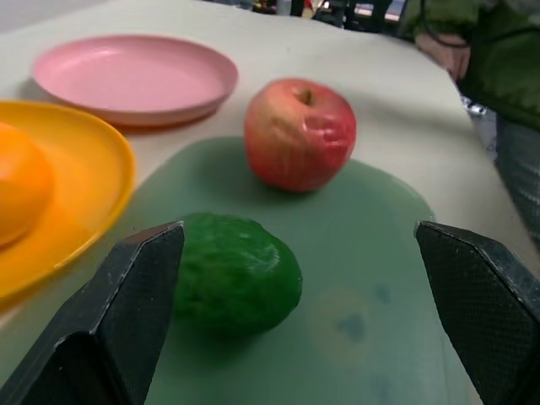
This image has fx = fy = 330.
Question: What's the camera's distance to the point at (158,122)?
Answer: approx. 28.2 centimetres

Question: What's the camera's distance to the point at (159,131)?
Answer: approx. 28.9 centimetres

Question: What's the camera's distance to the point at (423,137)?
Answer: approx. 33.7 centimetres

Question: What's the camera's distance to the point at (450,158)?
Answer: approx. 31.0 centimetres

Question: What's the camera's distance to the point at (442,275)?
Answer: approx. 8.6 centimetres

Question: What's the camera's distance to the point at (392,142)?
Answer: approx. 32.0 centimetres

